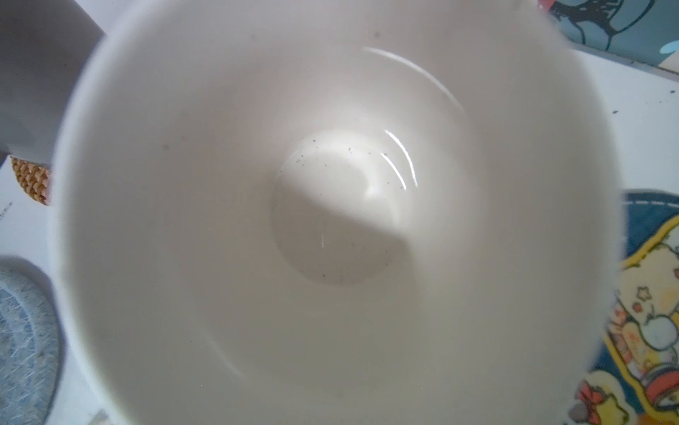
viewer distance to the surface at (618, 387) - 109 millimetres
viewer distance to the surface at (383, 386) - 87 millimetres
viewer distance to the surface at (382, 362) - 67 millimetres
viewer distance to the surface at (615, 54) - 185 millimetres
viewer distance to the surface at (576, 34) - 187 millimetres
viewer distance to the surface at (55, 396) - 118 millimetres
